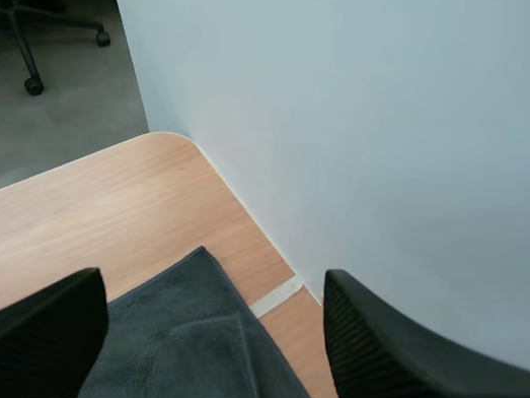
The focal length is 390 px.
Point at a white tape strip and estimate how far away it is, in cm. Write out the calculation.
Position in the image: (293, 284)
Edge pixels: (253, 313), (301, 279)
Size in pixels = √((301 − 253)² + (313 − 279)²) = 59 px
Physical size ≈ 4.7 cm
Distance from the camera = focal length × physical size / size in pixels = 390 × 4.7 / 59 = 31.1 cm
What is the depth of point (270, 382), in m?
0.263
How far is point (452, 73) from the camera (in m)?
0.124
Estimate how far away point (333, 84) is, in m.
0.176
